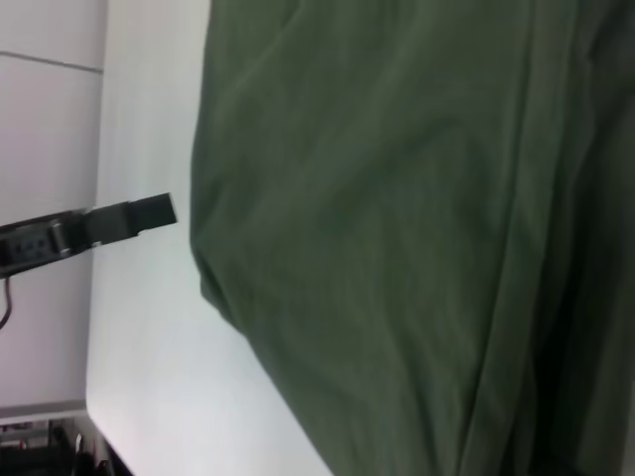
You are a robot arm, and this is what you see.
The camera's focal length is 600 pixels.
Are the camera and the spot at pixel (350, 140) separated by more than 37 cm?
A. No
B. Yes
A.
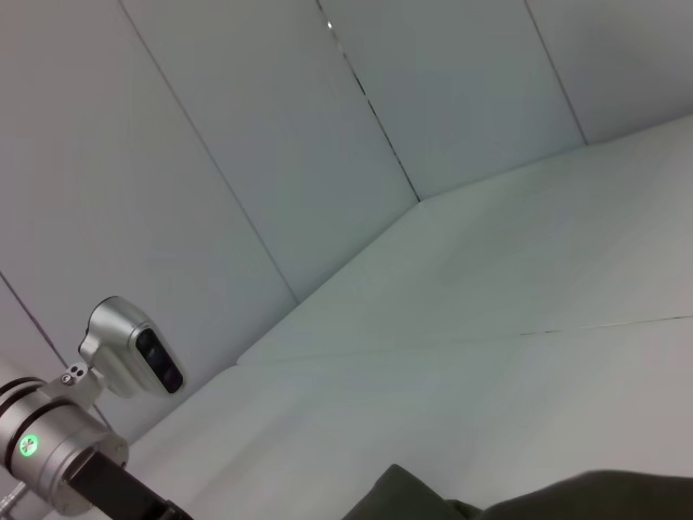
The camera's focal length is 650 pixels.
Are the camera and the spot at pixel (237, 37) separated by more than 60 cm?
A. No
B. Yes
B.
